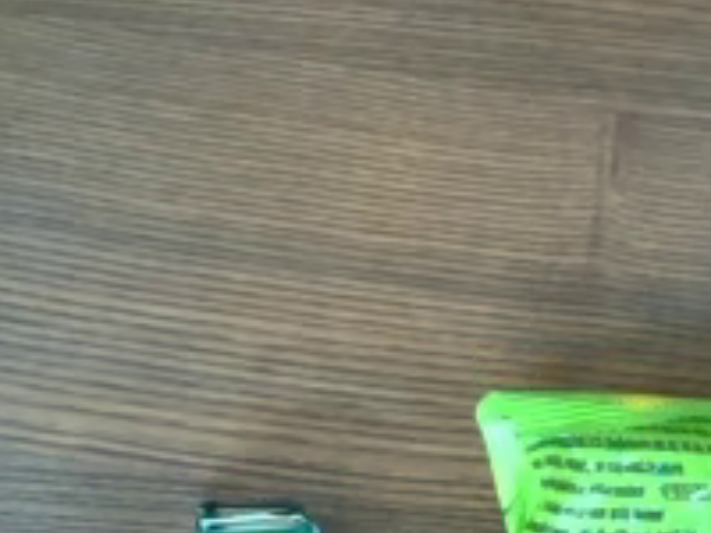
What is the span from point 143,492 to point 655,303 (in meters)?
0.131

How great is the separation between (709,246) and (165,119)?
5.41 inches

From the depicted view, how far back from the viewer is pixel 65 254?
26.7cm

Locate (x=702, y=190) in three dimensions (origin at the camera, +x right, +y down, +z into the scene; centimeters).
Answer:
(8.6, -1.9, 29.1)

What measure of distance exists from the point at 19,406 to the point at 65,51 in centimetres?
8.4

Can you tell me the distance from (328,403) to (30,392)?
0.069m

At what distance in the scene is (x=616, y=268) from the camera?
28.6 centimetres

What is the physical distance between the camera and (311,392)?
274 millimetres

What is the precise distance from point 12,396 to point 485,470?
0.366 ft

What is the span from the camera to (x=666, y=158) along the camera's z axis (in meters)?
0.290

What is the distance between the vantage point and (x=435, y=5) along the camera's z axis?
11.17 inches

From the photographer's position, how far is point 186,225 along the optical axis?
272 millimetres

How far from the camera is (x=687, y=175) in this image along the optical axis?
290mm

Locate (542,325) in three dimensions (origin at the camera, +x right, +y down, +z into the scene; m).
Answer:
(0.045, 0.014, 0.283)

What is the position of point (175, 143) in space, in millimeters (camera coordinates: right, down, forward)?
(-43, -29, 272)

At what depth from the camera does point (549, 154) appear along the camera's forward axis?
0.286m

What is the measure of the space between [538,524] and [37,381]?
11.6cm

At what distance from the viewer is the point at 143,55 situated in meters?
0.272
